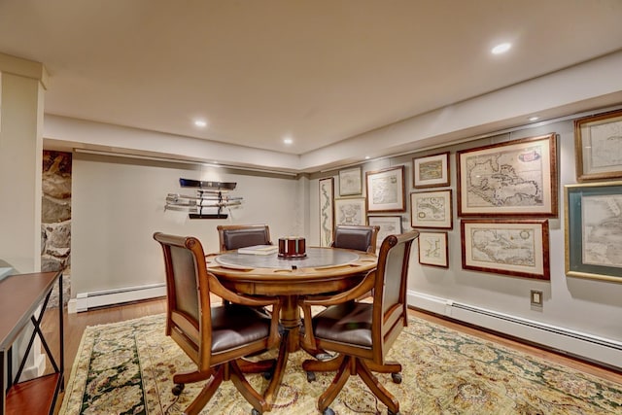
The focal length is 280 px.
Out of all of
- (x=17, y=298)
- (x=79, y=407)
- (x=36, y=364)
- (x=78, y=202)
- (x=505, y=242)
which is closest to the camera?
(x=17, y=298)

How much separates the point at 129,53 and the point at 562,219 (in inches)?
140

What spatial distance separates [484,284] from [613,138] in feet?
5.21

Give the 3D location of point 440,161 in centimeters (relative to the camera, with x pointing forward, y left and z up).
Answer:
(321, -149, 52)

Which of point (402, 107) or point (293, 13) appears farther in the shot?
point (402, 107)

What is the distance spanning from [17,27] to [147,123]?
1645 millimetres

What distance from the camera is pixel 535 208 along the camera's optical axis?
250 cm

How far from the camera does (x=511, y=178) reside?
2.64m

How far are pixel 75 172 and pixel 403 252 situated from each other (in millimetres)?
3894

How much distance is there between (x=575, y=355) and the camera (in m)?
2.23

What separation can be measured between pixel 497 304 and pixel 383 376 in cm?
157

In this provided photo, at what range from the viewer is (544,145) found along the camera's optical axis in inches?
95.7

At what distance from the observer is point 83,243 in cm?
342

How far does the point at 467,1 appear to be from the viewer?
1.41 meters

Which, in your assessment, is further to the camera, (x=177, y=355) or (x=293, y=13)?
(x=177, y=355)

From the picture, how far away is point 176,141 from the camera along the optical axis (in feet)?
12.2

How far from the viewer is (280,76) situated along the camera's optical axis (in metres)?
2.19

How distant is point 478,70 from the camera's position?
2102 mm

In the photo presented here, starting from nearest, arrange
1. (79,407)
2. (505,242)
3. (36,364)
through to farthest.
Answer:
1. (79,407)
2. (36,364)
3. (505,242)

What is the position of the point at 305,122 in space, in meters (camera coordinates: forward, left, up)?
(3.29, 0.06, 1.00)

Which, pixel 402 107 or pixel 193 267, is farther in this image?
pixel 402 107

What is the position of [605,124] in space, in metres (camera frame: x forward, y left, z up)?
(2.13, -2.25, 0.63)

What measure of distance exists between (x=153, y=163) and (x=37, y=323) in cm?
260
